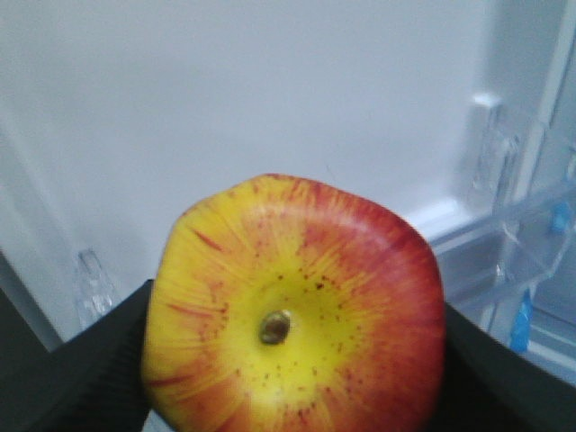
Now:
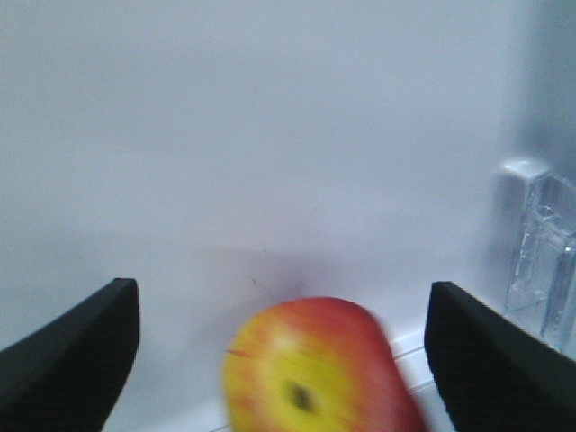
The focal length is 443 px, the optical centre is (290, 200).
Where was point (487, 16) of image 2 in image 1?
[468, 11]
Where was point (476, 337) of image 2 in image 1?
on the gripper
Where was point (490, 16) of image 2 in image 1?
[470, 11]
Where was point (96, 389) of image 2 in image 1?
on the gripper
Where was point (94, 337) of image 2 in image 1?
on the gripper
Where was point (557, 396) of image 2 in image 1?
on the gripper
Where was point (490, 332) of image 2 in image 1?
on the gripper
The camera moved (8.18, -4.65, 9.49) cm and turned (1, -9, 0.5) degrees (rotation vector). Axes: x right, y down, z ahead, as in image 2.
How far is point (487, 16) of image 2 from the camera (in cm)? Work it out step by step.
In image 1: (468, 11)
Lens distortion: small
With the camera's turn undone = (468, 11) rotated by (-1, 9, -0.5) degrees = (551, 3)
Parallax in x = 551 − 487 = 64 px
Pixels from centre = 551 − 290 = 261 px
Depth = (focal length × move right − pixels from centre × move ahead) ÷ parallax = (443 × 8.18 − 261 × 9.49) ÷ 64 = (3623.74 − 2476.89) ÷ 64 = 1146.85 ÷ 64 = 17.9 cm
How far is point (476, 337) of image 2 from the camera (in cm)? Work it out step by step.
In image 1: it moves with the camera, so can't triangulate
Estimated depth ≈ 9.4 cm
